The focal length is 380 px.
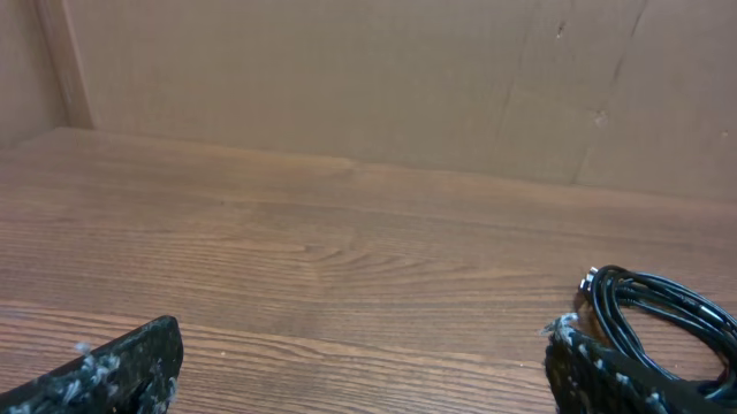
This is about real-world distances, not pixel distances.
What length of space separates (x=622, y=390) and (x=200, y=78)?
25.43 inches

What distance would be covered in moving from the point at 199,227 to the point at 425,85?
0.375 meters

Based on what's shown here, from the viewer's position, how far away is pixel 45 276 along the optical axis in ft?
1.094

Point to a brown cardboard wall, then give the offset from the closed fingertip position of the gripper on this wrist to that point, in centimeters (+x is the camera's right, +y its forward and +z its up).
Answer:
[344,79], offset (-3.7, 47.5, 22.9)

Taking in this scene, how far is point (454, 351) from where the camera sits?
30.4 centimetres

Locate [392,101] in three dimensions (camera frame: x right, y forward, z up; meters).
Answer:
(0.034, 0.582, 0.164)

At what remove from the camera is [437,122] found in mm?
593

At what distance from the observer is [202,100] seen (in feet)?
1.968

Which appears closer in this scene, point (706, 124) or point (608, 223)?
point (608, 223)

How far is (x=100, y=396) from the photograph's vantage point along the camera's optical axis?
0.068 meters

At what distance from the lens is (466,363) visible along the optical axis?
29.5 cm

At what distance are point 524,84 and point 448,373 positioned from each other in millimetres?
448

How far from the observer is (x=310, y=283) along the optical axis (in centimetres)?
35.9

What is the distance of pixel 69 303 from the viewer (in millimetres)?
310

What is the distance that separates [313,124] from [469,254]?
33.3 centimetres

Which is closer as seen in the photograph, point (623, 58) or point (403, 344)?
point (403, 344)

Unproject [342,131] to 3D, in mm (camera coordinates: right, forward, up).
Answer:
(-44, 610, 123)

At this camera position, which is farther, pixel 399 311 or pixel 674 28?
pixel 674 28
